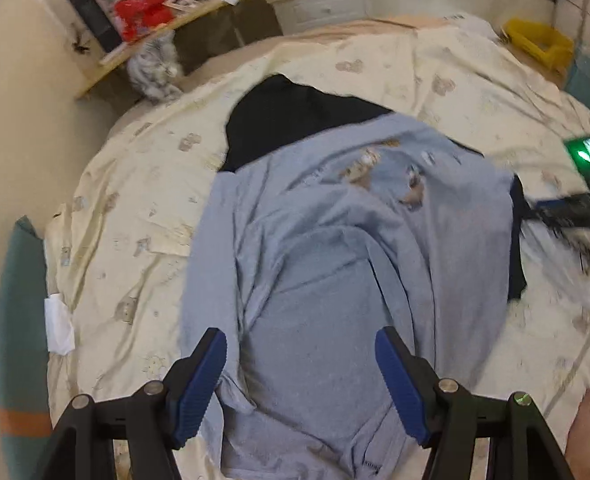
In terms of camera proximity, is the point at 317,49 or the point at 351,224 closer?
the point at 351,224

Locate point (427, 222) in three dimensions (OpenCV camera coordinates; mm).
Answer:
(189, -27, 362)

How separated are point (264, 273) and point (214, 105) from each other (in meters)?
0.45

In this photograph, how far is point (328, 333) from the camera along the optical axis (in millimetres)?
344

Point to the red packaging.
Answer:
(144, 12)

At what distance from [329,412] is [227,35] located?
140.3 centimetres

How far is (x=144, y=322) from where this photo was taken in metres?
0.43

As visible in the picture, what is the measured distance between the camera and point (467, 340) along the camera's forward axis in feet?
0.93

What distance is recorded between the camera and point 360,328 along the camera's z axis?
0.33m

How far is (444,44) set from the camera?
484mm

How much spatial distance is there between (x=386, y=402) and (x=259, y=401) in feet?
0.56

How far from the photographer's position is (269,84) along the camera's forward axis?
0.56 metres

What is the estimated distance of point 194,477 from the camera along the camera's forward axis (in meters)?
0.28

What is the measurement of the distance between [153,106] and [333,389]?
0.93 metres

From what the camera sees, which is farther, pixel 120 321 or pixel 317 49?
pixel 317 49

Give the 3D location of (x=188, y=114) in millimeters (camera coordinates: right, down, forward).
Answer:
(-272, -324, 614)

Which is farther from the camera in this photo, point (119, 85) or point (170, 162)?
point (119, 85)

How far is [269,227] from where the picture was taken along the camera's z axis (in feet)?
1.42
